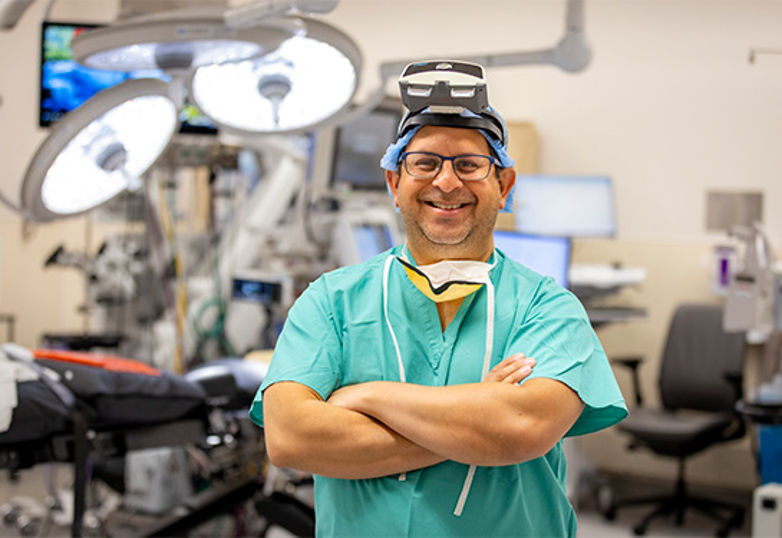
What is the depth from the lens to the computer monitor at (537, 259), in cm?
287.7
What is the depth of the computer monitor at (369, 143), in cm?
331.6
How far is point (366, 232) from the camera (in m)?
3.29
